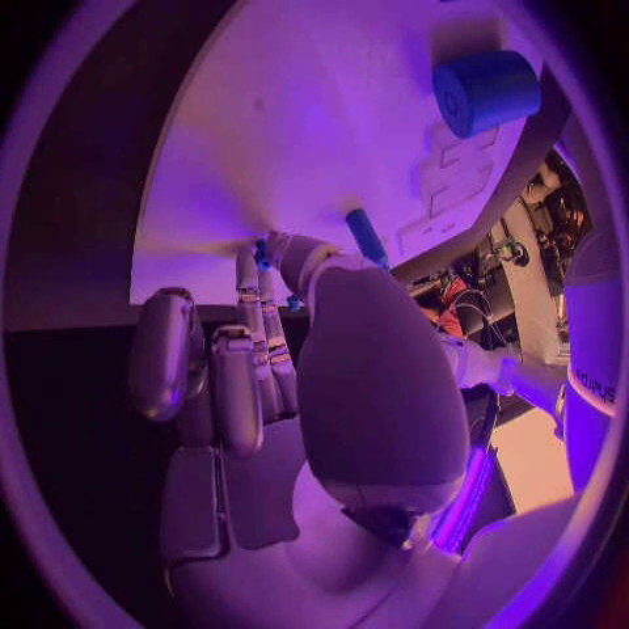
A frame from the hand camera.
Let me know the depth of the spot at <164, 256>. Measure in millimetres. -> approx. 97 millimetres
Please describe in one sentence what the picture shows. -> Under purple lighting, a robotic hand reaches towards a pale surface holding blue objects, with a cluttered area in the background at the right.
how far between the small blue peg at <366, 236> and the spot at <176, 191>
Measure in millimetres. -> approx. 120 millimetres
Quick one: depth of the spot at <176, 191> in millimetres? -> approx. 66 millimetres
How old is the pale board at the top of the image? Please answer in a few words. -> Cannot be determined from the photo.
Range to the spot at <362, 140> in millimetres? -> approx. 81 millimetres
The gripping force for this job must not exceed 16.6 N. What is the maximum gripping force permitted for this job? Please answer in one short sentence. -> The maximum permitted gripping force is 16.6 N.
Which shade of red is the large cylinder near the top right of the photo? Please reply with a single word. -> Blue
